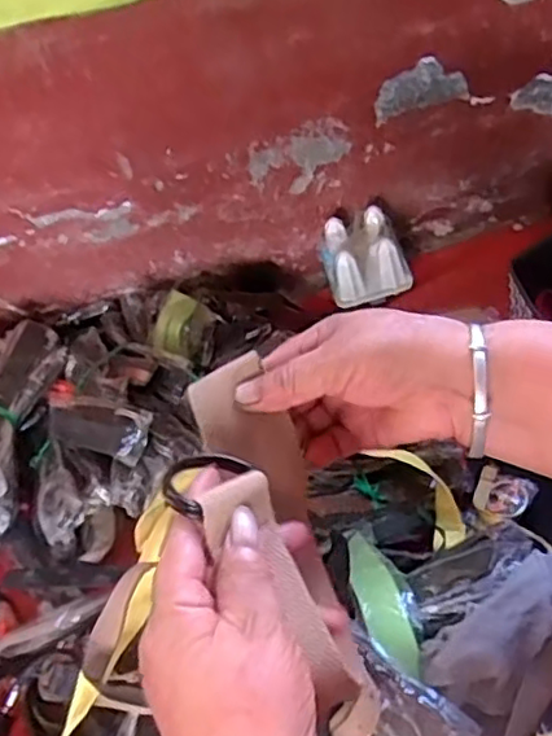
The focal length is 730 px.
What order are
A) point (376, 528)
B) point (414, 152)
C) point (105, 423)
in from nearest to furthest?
point (376, 528)
point (105, 423)
point (414, 152)

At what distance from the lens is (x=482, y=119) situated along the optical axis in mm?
1033

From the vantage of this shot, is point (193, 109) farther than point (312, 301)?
No

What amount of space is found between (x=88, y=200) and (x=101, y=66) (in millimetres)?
198

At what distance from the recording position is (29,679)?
0.865m

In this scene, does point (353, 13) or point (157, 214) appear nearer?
point (353, 13)

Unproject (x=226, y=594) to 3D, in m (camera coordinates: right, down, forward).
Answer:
(-0.018, 0.089, 0.299)

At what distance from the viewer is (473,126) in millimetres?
1041

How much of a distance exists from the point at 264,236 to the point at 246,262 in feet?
0.188

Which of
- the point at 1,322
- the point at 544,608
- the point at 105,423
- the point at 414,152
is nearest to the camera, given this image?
the point at 544,608

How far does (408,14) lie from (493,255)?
1.429 ft

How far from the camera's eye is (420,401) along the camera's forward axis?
1.138 feet

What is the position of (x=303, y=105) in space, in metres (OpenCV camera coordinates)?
(0.040, -0.362, 0.988)

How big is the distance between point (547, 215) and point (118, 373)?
0.734 meters

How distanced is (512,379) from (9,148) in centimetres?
84.6

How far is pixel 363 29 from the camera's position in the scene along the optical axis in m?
0.916

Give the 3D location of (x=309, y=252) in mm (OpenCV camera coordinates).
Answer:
(55, -188, 1169)

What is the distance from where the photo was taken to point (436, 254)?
1.163 m

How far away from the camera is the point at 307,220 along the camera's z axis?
3.695 ft

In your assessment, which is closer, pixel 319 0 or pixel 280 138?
pixel 319 0

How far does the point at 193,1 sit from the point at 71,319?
1.706ft

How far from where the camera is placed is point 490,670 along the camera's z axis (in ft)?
1.977

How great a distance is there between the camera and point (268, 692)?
10.44 inches
